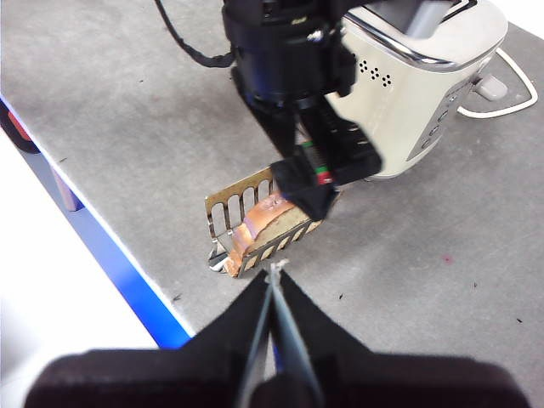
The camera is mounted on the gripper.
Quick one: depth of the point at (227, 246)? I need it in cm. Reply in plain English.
The point at (227, 246) sits 40.4 cm from the camera.
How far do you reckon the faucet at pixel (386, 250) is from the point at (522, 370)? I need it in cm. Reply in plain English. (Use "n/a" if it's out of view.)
n/a
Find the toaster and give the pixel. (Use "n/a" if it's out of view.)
(425, 85)
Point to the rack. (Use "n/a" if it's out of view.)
(256, 217)
